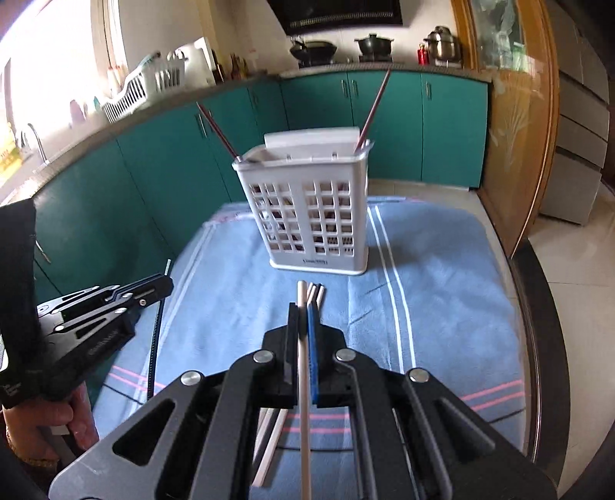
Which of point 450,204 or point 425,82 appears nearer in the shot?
point 425,82

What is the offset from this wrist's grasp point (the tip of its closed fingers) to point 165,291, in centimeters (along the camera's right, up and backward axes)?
(-11.7, 0.2, -4.3)

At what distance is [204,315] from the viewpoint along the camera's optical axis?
295 mm

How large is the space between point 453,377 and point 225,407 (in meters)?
0.227

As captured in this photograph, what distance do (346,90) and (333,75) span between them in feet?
0.398

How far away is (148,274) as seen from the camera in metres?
0.618

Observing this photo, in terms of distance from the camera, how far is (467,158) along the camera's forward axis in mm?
1123

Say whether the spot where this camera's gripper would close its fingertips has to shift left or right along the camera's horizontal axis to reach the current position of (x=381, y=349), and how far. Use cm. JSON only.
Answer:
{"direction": "right", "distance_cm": 8.0}

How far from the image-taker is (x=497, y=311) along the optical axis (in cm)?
20.9

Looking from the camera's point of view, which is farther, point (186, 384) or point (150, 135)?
point (150, 135)

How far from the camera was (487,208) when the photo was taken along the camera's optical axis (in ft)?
3.518

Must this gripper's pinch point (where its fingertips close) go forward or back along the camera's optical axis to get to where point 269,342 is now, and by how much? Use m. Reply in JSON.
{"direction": "back", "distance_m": 0.038}

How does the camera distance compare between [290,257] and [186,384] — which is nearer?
[186,384]

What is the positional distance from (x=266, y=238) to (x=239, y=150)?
2.743 ft

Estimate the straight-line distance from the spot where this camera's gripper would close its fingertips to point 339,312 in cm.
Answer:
14.7

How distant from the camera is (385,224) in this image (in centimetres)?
35.6

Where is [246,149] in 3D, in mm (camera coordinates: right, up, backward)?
(-270, 478, -1032)

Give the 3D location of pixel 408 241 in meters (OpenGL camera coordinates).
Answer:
(0.153, 0.012, -0.323)

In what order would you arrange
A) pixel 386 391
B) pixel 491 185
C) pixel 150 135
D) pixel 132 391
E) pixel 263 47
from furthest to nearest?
pixel 263 47 → pixel 491 185 → pixel 150 135 → pixel 132 391 → pixel 386 391

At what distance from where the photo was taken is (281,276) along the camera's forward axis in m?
0.325

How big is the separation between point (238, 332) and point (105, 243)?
1.657ft

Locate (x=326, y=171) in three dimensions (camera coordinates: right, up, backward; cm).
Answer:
(2.2, 7.5, -21.6)

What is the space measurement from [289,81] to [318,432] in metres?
1.554

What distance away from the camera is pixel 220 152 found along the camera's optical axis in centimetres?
86.2

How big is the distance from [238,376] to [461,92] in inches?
59.48

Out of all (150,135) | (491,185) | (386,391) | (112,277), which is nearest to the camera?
(386,391)

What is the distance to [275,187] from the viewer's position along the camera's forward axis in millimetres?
245
